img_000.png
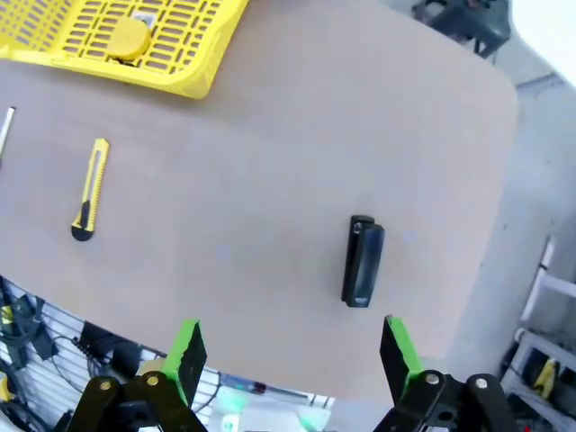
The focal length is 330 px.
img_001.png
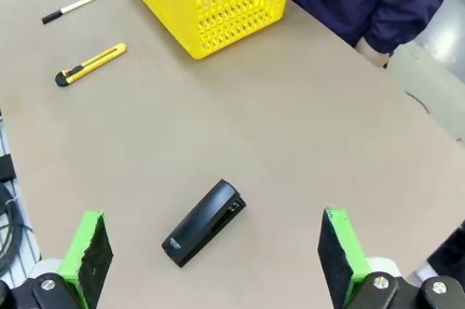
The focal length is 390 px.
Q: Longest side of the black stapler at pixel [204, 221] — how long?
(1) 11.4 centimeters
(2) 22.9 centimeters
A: 1
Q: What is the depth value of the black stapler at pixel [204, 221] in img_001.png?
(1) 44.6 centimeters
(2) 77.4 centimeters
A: 1
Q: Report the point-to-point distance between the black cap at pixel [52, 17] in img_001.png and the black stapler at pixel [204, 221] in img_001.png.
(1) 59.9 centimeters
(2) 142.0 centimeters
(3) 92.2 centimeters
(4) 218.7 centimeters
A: 1
